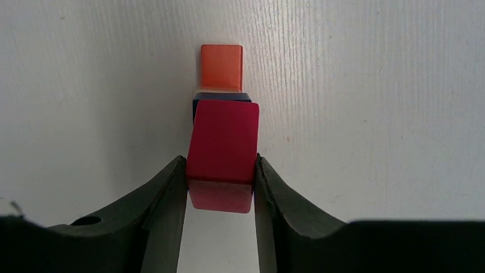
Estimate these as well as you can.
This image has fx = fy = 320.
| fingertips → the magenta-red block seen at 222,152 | 0.012 m |
